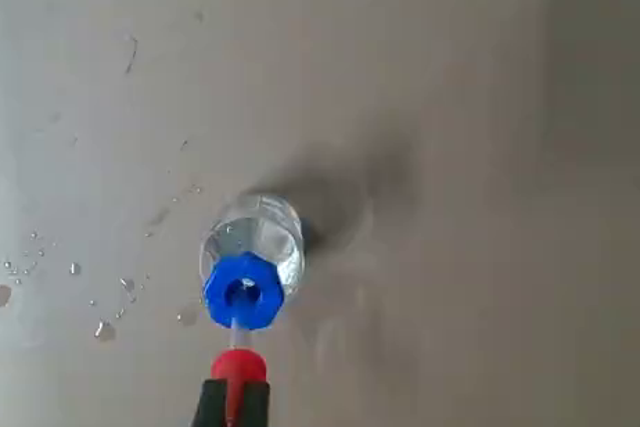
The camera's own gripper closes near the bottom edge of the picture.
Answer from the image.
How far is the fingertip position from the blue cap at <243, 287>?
I'd put it at 9.3cm.
